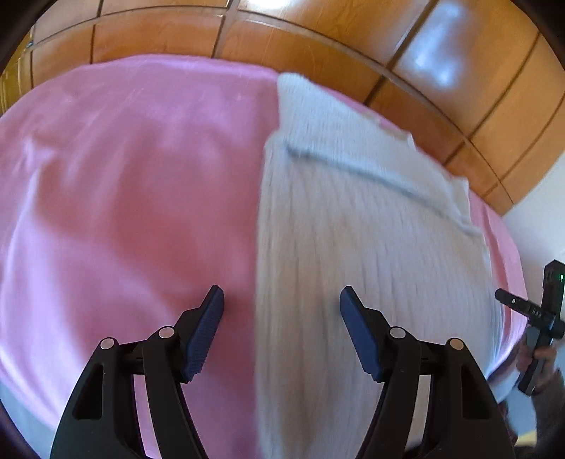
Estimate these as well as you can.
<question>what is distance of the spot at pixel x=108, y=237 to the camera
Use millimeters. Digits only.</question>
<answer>109</answer>
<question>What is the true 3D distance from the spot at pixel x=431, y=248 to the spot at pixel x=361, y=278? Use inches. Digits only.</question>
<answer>5.1</answer>
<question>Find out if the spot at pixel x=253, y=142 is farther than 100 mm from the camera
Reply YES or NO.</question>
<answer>YES</answer>
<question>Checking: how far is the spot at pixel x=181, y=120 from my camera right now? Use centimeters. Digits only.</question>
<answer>19.7</answer>
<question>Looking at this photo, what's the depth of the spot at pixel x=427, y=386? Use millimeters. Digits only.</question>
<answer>125</answer>
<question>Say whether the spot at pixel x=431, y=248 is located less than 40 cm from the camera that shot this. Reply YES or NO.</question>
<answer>YES</answer>
